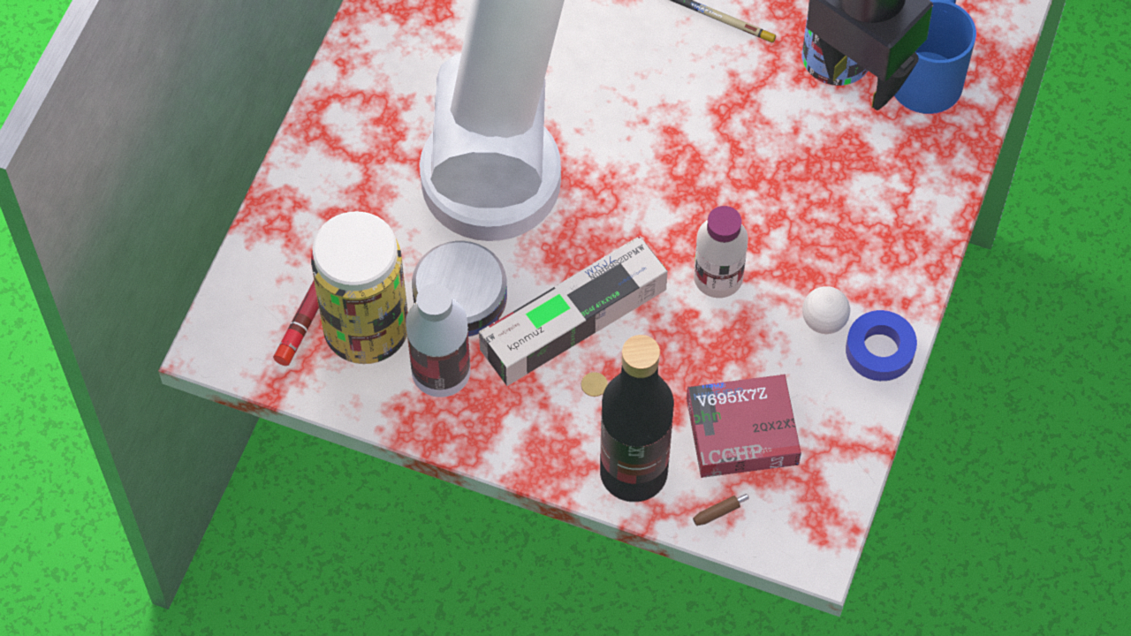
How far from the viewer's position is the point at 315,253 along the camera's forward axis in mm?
2201

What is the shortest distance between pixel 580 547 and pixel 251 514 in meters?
0.375

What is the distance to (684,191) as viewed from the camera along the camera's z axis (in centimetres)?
240.4

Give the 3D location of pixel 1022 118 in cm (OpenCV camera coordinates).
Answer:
(50.1, -21.8, 284.5)

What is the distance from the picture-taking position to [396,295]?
2238mm

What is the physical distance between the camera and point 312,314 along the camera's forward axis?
2.330 metres

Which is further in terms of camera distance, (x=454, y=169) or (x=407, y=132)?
(x=407, y=132)

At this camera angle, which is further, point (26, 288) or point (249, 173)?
point (26, 288)

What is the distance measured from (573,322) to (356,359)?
19.6 cm

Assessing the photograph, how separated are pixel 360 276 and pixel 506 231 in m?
0.215

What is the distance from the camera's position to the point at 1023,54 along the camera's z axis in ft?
8.118

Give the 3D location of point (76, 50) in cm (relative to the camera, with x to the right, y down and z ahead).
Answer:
(-39.7, -21.7, 210.7)

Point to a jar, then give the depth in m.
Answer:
(360, 287), 2.194 m

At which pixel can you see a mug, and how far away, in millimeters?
[940,61], 2366 millimeters

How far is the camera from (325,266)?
2.195 m

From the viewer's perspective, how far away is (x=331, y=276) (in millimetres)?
2190

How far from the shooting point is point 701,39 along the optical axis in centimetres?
248.2

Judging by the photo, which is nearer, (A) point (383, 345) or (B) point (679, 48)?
(A) point (383, 345)

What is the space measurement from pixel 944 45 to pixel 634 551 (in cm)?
75.3
